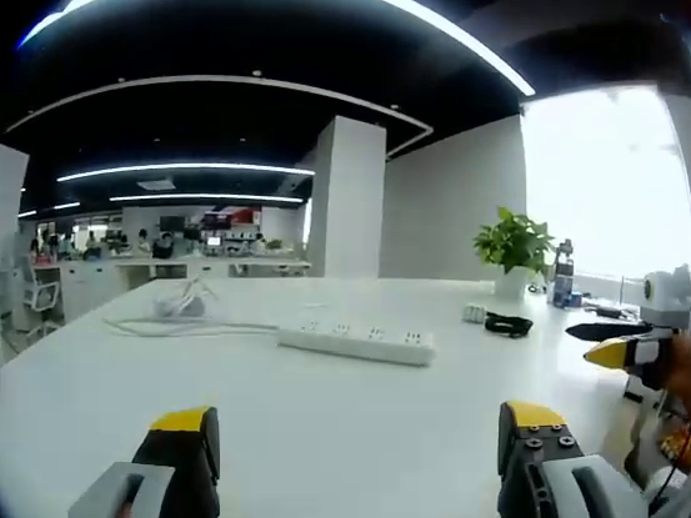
> The potted plant at 514,250 is how far from the camera, in millimetres? Answer in a sentence.
Measured from the camera, the potted plant at 514,250 is 871 mm away.
> Please report the distance between the lens and the bottle at 560,273. [millimetres] Answer in a sentence.
Along the camera's viewing axis, the bottle at 560,273 is 703 mm out.
> distance the bottle at 560,273 and the potted plant at 514,250
[millimetres] Answer in a sentence.
Going straight from the bottle at 560,273 to the potted plant at 514,250 covers 213 mm.
> How far away from the viewer does point 432,393 sit, in millimetres? Answer in a sentence.
The camera is separated from point 432,393 by 221 mm.
> Is the power strip at 357,342 nearer the camera than the bench at 315,410 is?
No
> In this picture, how far from the camera is point 159,160, in millimetres? Answer in a sentence.
The camera is separated from point 159,160 by 3867 mm.
> What depth does the camera see point 233,285 at, in millimetres? Answer in a sentence.
Point 233,285 sits 812 mm from the camera.
